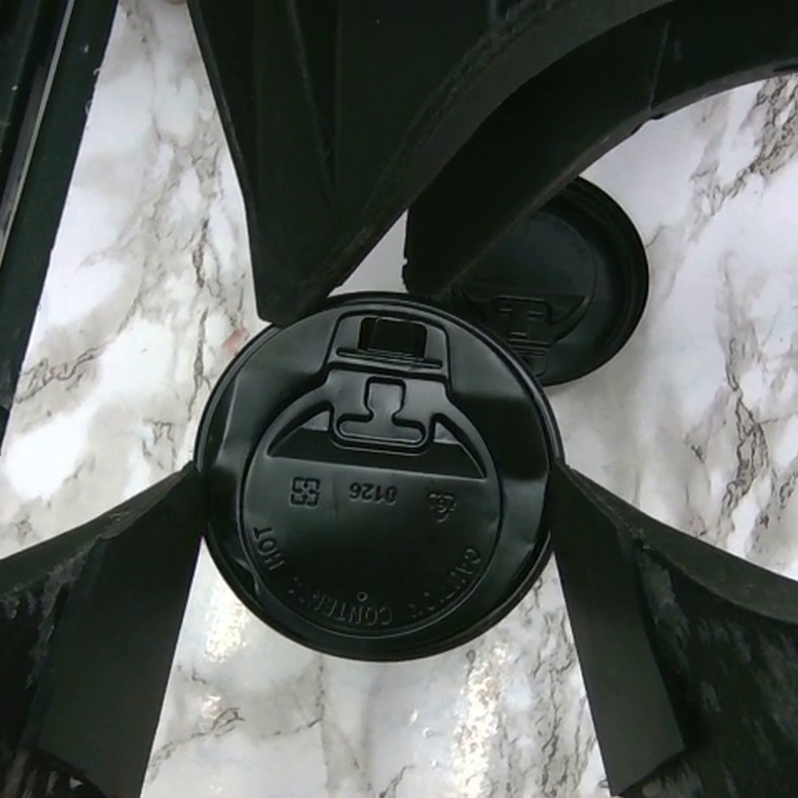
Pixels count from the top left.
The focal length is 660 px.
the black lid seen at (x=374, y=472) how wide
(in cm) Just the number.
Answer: 7.7
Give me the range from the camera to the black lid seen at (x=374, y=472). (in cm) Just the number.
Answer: 14.5
